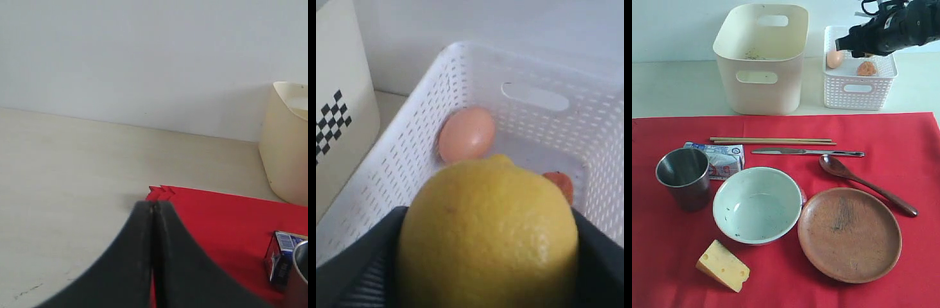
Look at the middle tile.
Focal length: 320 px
To aim at the lemon at (490, 218), where should the TCP go, across and up or down in millimetres? No need to be exact. Spell it out.
Answer: Right zero millimetres; up twenty-six millimetres.
How much reach is still needed along the approach axis to get level with the egg at (466, 133) in millimetres? No need to be exact. Spell it out.
Answer: One hundred thirty-eight millimetres.
Is the egg at (466, 133) left or right of the gripper, and by how much in millimetres? No need to be exact. Spell it out.
Answer: Left thirteen millimetres.
Tell me how far into the scene the lemon at (490, 218) sits, measured from the camera. Measure in millimetres. No need to be exact. Spell it out.
Answer: Eighty-two millimetres.
